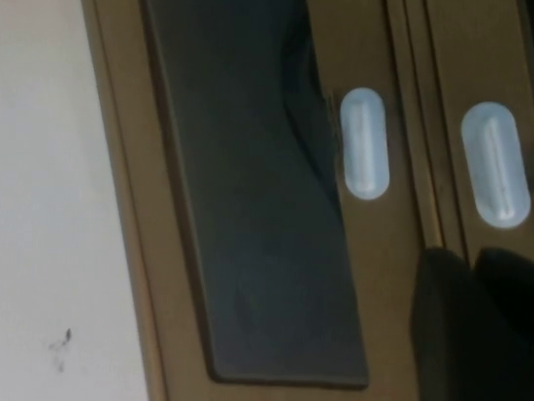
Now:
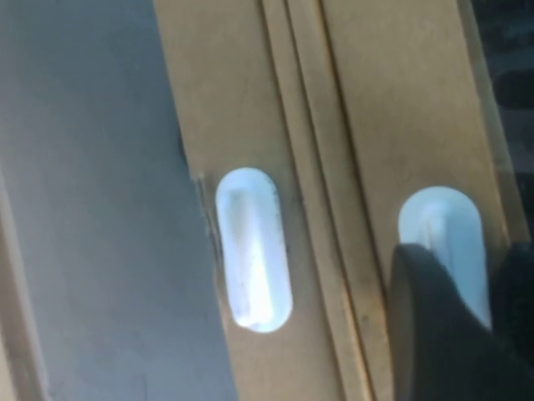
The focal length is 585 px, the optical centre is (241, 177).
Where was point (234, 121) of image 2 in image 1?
[356, 57]
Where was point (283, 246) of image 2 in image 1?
[385, 141]
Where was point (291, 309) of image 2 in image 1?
[388, 184]
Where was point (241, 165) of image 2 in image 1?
[359, 86]
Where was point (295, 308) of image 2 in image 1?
[391, 183]
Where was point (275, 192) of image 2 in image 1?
[382, 105]
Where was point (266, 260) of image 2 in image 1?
[374, 150]
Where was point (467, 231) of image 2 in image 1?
[513, 128]
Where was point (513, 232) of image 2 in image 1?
out of view
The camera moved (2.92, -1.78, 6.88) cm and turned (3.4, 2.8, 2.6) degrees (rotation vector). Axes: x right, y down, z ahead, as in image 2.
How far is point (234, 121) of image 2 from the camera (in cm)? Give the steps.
In image 1: (356, 57)
Lens distortion: small
Corrected for the turn = (356, 57) rotated by (-3.4, -2.8, -2.6) degrees = (321, 89)
Disparity in x = 321 - 234 = 87 px
Pixels from centre = 321 - 241 = 80 px
Depth = (focal length * move right - pixels from centre * move ahead) / disparity = (585 * 2.92 - 80 * 6.88) / 87 = (1708.2 - 550.4) / 87 = 1157.8 / 87 = 13.3 cm
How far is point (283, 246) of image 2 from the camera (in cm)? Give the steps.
In image 1: (385, 141)
Lens distortion: small
Corrected for the turn = (385, 141) rotated by (-3.4, -2.8, -2.6) degrees = (354, 170)
Disparity in y = 170 - 246 = -76 px
Pixels from centre = 170 - 177 = -7 px
Depth = (focal length * move down - pixels from centre * move ahead) / disparity = (585 * (-1.78) - (-7) * 6.88) / (-76) = (-1041.3 - (-48.16)) / (-76) = -993.14 / (-76) = 13.1 cm
